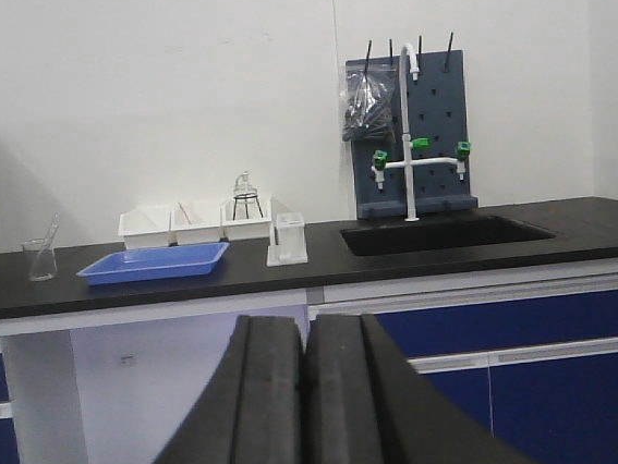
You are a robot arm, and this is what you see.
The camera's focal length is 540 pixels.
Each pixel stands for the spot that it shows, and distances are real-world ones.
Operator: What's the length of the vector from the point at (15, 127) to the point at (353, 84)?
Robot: 1.14 m.
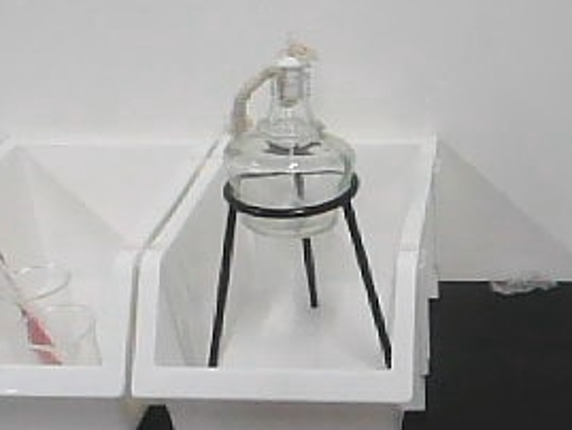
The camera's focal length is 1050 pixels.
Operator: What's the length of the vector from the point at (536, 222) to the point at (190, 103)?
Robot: 0.26 m.
